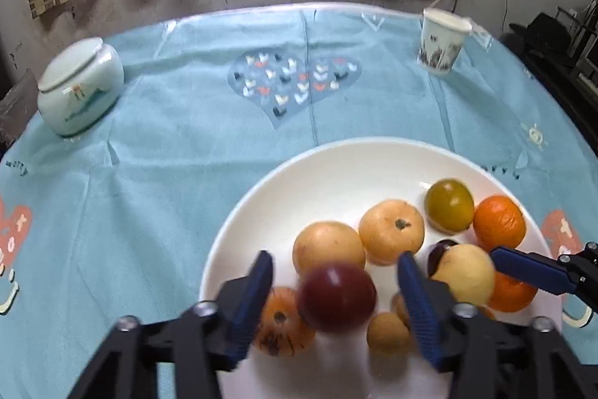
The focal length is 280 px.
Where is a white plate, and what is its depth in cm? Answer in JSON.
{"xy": [244, 222], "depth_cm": 17.1}
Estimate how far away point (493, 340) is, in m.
0.060
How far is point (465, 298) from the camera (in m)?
0.126
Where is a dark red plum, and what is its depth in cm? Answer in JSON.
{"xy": [336, 298], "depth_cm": 11.9}
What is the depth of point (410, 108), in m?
0.303
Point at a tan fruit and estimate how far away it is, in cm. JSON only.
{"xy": [328, 253], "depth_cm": 15.8}
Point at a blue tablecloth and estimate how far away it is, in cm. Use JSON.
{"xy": [175, 150], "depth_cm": 23.5}
